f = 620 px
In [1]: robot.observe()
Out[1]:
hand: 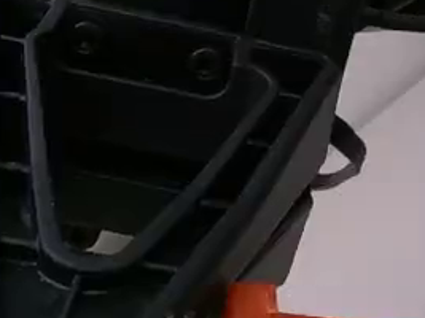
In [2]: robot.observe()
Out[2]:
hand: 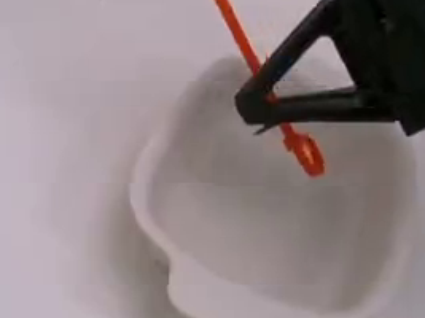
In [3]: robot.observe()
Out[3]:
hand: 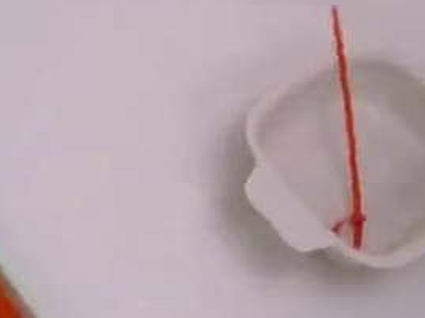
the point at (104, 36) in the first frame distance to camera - 0.11 m
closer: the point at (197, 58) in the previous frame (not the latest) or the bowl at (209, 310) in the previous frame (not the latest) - the bowl at (209, 310) in the previous frame (not the latest)
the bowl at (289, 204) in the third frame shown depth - 0.36 m
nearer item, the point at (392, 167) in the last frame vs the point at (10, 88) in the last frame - the point at (10, 88) in the last frame
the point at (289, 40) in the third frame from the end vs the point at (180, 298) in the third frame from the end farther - the point at (289, 40) in the third frame from the end
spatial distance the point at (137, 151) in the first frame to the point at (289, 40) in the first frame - 0.04 m
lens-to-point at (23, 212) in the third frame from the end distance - 0.07 m
